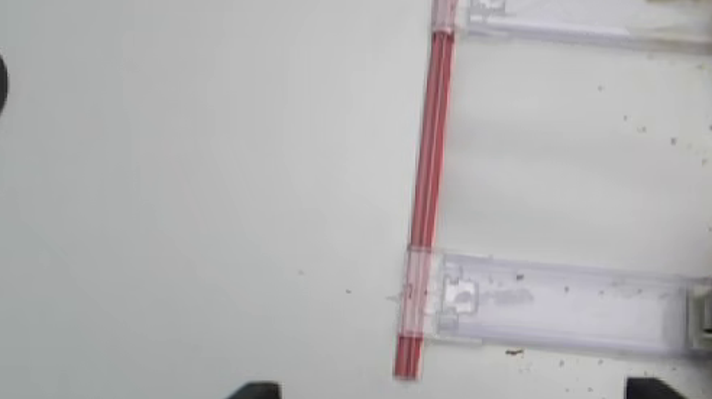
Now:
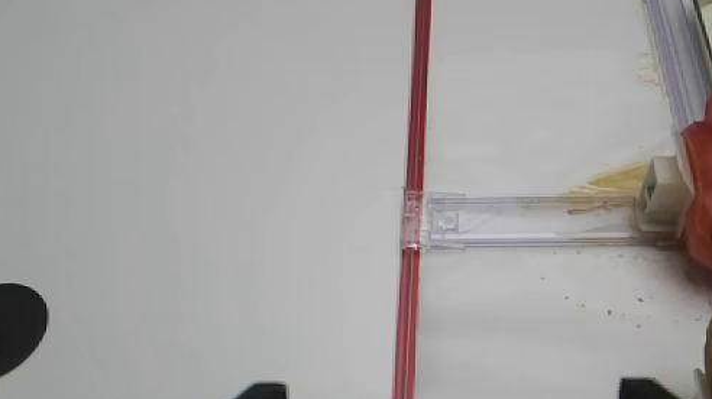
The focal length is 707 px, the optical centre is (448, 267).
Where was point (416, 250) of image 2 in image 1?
[449, 35]
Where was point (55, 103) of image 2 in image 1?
out of view
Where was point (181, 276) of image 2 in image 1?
[162, 42]
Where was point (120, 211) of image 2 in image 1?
out of view
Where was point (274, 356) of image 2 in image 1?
[276, 158]
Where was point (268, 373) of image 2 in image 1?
[269, 178]
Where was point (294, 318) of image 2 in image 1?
[299, 112]
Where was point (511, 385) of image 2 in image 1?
[546, 220]
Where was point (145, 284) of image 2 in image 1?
[118, 47]
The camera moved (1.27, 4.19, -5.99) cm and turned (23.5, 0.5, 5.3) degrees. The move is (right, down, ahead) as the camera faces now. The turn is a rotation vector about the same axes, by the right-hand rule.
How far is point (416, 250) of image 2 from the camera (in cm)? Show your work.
Match in image 1: (449, 35)
Lens distortion: small
Without the rotation = (449, 35) rotated by (-23.5, -0.5, -5.3) degrees = (436, 334)
Disparity in y = 334 - 250 = 84 px
Pixels from centre = 334 - 267 = 67 px
Depth = (focal length * move down - pixels from centre * move ahead) / disparity = (707 * 4.19 - 67 * (-5.99)) / 84 = (2962.33 - (-401.33)) / 84 = 3363.66 / 84 = 40.0 cm
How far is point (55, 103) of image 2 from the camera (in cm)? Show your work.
Match in image 1: out of view, so can't triangulate
Depth: about 47.3 cm
